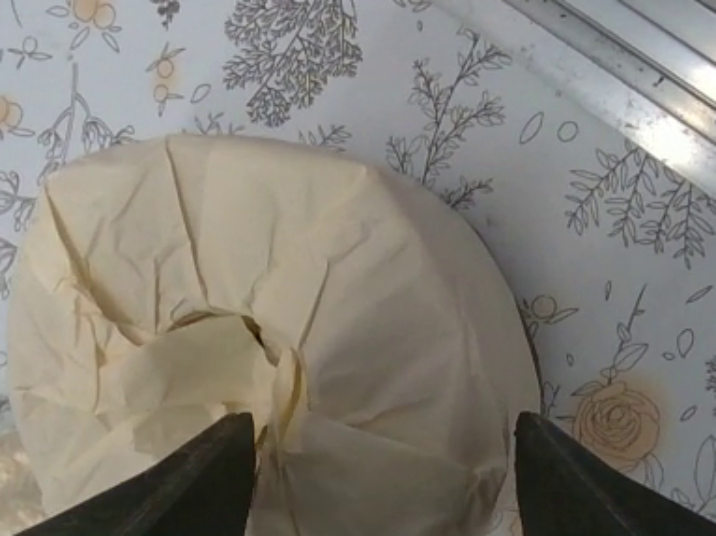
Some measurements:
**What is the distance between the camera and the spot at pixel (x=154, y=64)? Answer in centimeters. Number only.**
28.3

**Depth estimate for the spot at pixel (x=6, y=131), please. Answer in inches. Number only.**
12.1

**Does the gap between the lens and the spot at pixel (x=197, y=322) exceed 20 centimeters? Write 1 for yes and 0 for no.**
0

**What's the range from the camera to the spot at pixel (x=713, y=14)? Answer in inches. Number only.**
8.6

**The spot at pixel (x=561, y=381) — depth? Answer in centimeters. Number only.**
23.1

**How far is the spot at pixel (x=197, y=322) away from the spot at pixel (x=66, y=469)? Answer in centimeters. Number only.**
4.7

